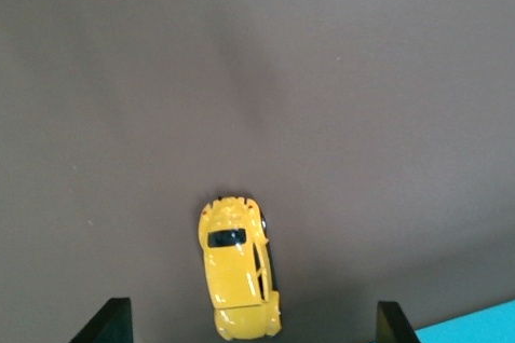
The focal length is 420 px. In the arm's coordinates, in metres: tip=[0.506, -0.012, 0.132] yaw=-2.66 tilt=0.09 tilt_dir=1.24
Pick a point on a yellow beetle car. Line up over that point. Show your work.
Yellow beetle car: pixel (245, 299)
Spot straight below the gripper: (281, 206)
Gap right in the image ≈ -0.022 m
Gap up in the image ≈ -0.055 m
Image right, in the arm's axes = (cos(yaw), sin(yaw)) = (cos(-2.66), sin(-2.66)) = (-0.886, -0.463)
Image up, in the arm's axes = (-sin(yaw), cos(yaw)) = (0.463, -0.886)
Move = gap right × image right + gap up × image up = -0.022 × (-0.886, -0.463) + (-0.055) × (0.463, -0.886) = (-0.006, 0.059) m
Target = tip + move = (0.506, -0.012) + (-0.006, 0.059) = (0.500, 0.047) m
Length of the move = √((-0.006)² + 0.059²) = 0.059 m
Lined up before moving (within 0.02 m)? 0.059 ≥ 0.02, so no
